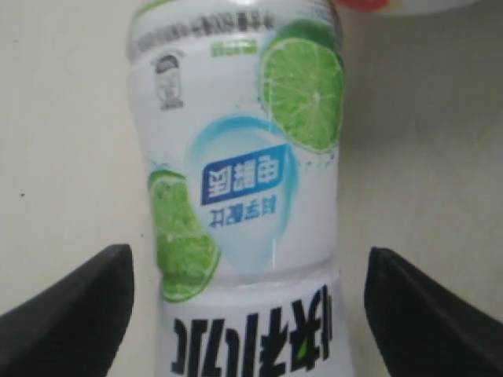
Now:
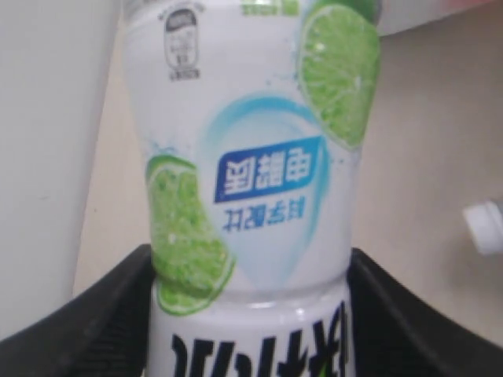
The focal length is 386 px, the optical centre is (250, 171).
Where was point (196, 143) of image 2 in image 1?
moved
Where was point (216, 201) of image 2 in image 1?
moved
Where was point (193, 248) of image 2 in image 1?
moved
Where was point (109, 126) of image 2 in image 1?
out of view
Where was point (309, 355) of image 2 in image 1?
moved
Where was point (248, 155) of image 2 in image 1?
moved
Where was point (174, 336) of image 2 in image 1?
moved
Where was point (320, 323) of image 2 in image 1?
moved
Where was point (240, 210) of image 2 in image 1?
moved
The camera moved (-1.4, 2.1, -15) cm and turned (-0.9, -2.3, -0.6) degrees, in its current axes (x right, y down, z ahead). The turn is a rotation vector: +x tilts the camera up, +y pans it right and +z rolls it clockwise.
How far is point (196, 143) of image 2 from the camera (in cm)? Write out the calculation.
In image 1: it moved, so can't triangulate
Depth by eye ≈ 8.3 cm
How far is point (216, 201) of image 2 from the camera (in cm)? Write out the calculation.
In image 1: it moved, so can't triangulate
Depth by eye ≈ 8.2 cm
